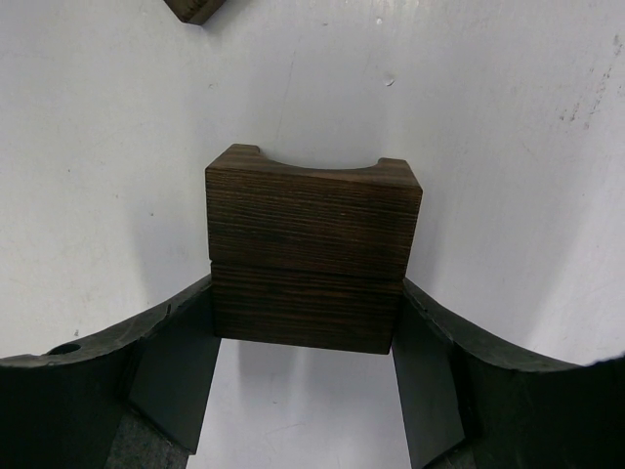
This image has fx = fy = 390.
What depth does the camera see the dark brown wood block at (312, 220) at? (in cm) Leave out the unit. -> 10.6
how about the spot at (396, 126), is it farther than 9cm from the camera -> Yes
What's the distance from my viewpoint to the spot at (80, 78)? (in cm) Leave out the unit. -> 12.2
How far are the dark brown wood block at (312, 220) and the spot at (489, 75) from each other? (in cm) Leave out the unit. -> 6.9
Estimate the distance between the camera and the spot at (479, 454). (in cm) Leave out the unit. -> 6.7
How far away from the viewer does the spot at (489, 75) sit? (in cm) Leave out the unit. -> 11.5
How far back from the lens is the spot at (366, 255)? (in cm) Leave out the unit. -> 11.1
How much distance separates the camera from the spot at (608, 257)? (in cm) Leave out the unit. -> 13.9
